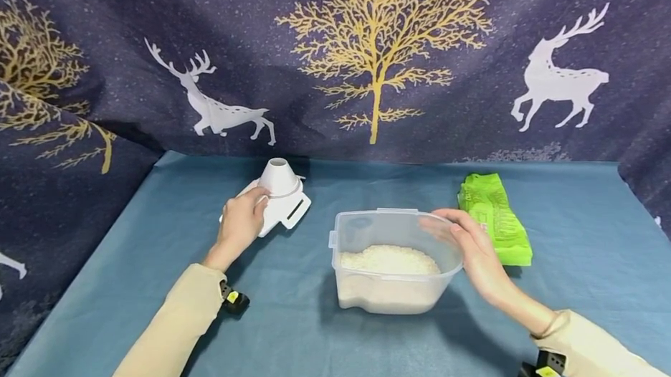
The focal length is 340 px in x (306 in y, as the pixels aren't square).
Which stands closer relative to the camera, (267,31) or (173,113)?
(267,31)

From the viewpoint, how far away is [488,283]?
380 millimetres

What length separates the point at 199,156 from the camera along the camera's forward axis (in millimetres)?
756

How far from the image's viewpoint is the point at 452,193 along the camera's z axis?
2.195 ft

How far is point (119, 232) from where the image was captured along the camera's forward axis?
1.980ft

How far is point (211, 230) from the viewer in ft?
2.05

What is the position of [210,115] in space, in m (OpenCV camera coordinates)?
(-0.222, -0.146, 0.596)

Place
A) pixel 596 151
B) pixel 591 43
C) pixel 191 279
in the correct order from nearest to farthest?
1. pixel 191 279
2. pixel 591 43
3. pixel 596 151

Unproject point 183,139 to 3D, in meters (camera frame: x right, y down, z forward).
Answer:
(-0.316, -0.114, 0.702)

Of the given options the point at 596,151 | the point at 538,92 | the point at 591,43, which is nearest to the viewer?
the point at 591,43

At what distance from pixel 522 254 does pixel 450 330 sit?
16.6 cm

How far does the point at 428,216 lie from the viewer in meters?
0.46

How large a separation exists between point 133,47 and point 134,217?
1.072 ft

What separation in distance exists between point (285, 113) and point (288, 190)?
0.16 meters

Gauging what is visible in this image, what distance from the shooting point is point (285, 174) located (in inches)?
24.71

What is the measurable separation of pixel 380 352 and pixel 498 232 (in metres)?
0.28

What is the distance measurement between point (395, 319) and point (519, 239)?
24.2cm

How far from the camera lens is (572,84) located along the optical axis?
55.2 cm

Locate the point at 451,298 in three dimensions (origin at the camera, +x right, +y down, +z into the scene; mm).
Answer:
(177, 187, 523)

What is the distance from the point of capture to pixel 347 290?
0.48 meters

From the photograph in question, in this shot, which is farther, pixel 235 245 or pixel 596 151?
pixel 596 151

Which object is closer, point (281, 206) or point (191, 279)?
point (191, 279)

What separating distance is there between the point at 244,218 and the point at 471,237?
0.33 meters
